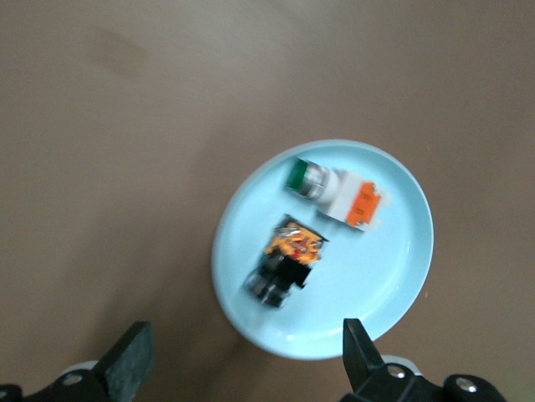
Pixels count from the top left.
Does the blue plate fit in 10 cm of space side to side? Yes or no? no
